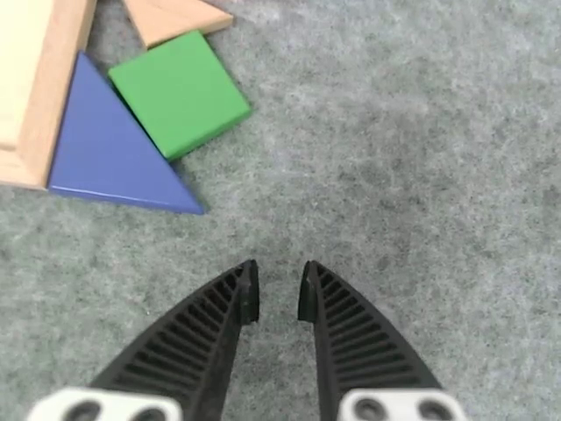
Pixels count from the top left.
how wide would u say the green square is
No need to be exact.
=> 4 cm
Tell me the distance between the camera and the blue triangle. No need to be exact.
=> 13 cm
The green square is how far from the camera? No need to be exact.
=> 14 cm
